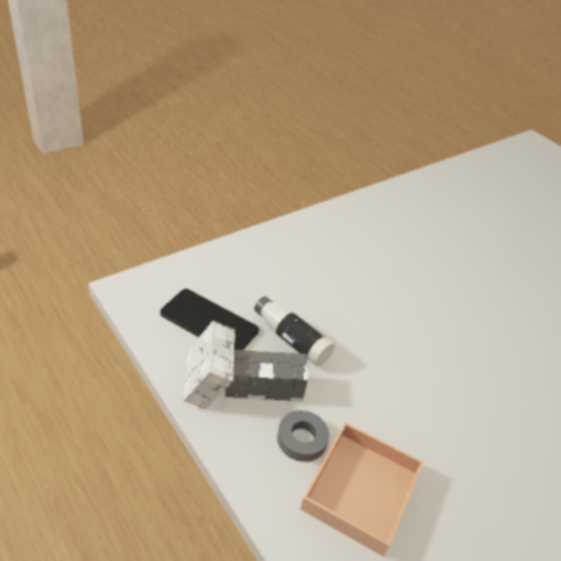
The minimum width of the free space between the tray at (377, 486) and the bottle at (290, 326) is 106 millimetres.
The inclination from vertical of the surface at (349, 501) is 90°.
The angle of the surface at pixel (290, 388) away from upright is 0°.
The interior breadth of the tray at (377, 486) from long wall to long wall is 101 millimetres.
